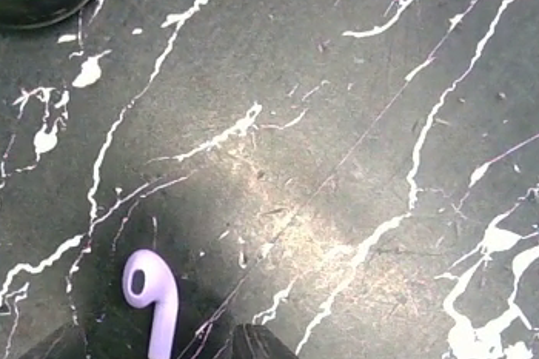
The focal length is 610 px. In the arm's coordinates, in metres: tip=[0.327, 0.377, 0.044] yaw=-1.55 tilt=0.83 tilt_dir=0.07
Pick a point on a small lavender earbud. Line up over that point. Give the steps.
Small lavender earbud: at (156, 290)
Where the gripper would land: (163, 321)
Offset right in the image: about -0.002 m
Offset up in the image: about 0.009 m
Image right, in the arm's axes = (cos(yaw), sin(yaw)) = (cos(-1.55), sin(-1.55)) = (0.021, -1.000)
Image up, in the arm's axes = (-sin(yaw), cos(yaw)) = (1.000, 0.021)
Move = offset right * image right + offset up * image up = -0.002 * (0.021, -1.000) + 0.009 * (1.000, 0.021) = (0.009, 0.002) m
New position = tip + move = (0.327, 0.377) + (0.009, 0.002) = (0.336, 0.379) m
Length of the move = sqrt(0.009^2 + 0.002^2) = 0.009 m
Already lined up (within 0.02 m)? 0.009 < 0.02, so yes
